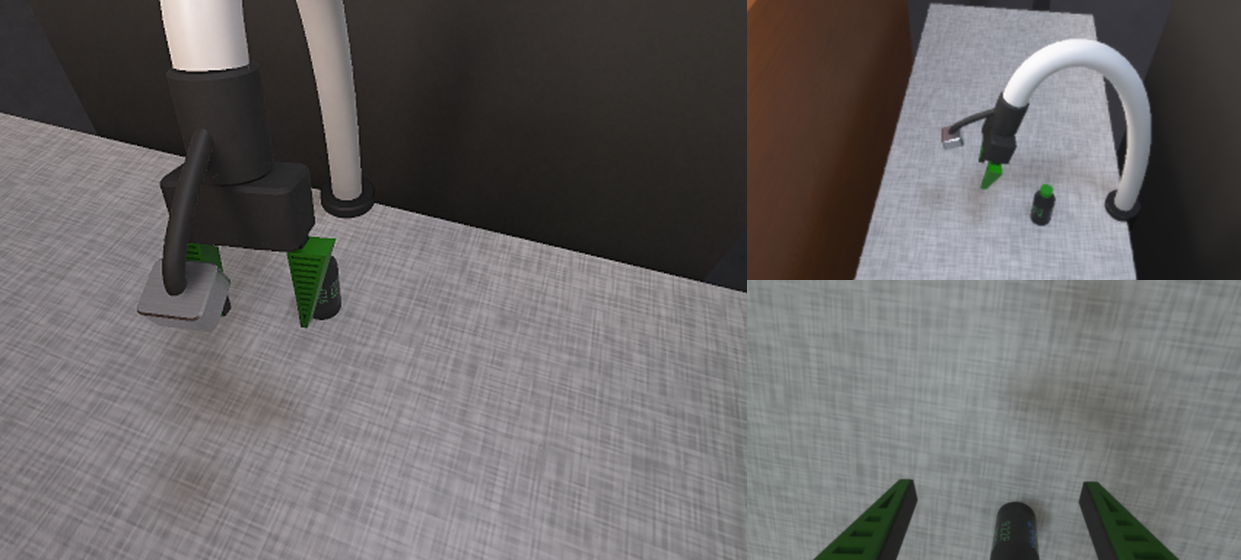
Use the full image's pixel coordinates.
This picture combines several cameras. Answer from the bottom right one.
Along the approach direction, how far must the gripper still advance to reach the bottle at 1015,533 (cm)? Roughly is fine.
9
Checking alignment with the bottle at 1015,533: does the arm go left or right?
right
